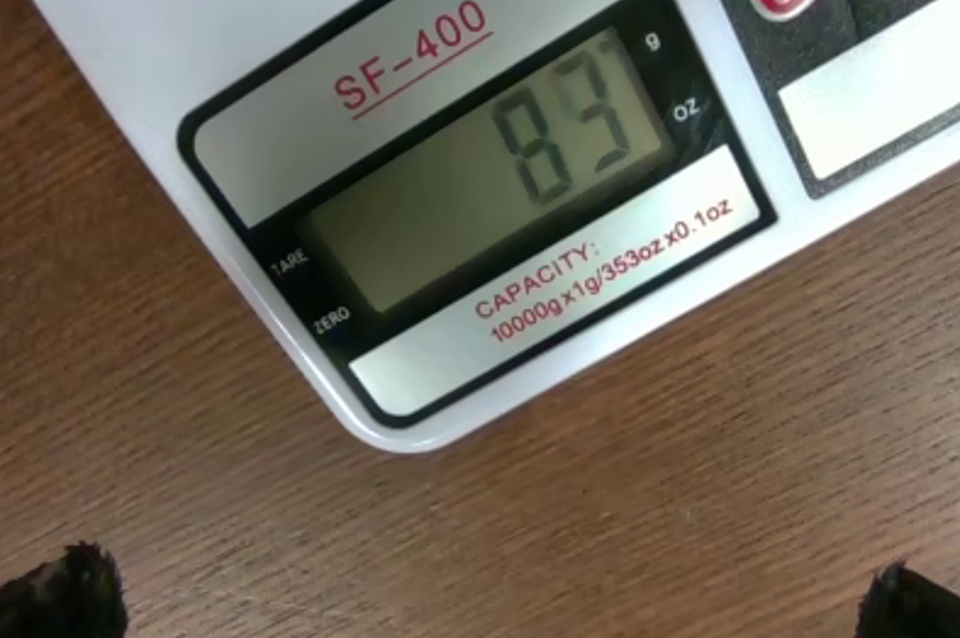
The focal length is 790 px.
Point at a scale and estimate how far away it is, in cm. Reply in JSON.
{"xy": [500, 105], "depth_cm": 10.9}
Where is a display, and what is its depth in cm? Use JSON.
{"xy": [566, 132], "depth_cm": 11.1}
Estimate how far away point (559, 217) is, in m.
0.115
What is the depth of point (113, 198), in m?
0.132
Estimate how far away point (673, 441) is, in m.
0.142
